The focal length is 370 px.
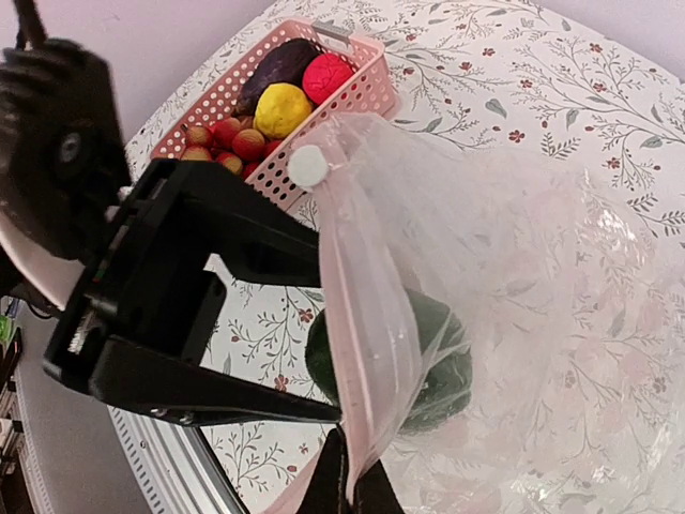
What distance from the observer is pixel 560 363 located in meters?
0.257

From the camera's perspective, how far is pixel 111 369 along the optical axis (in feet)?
0.305

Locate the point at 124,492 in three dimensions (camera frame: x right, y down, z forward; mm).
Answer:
(-307, 332, 371)

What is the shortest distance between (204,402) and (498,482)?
0.862 ft

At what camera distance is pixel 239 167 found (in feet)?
1.305

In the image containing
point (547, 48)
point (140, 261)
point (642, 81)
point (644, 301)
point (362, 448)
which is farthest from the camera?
point (547, 48)

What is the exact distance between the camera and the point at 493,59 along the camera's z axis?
1.255 ft

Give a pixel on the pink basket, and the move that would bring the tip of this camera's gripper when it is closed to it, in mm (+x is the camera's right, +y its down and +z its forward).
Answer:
[364, 90], offset (20, -228, 270)

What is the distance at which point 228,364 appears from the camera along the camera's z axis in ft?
1.238

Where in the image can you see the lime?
(439,365)

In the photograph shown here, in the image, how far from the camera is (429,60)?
0.419m

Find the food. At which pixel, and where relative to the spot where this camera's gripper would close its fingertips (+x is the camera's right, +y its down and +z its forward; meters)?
(280, 107), offset (-0.076, -0.225, 0.309)

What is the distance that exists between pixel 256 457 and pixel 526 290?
0.307 meters

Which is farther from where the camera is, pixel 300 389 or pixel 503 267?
pixel 300 389

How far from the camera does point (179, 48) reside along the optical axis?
637 millimetres

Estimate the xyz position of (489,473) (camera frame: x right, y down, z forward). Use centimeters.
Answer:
(12.0, 18.0, 24.7)

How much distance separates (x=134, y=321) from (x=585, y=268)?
328 mm

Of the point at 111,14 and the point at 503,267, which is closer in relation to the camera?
the point at 503,267

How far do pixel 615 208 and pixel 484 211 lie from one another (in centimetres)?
13.3

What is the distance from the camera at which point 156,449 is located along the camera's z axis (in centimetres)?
37.5
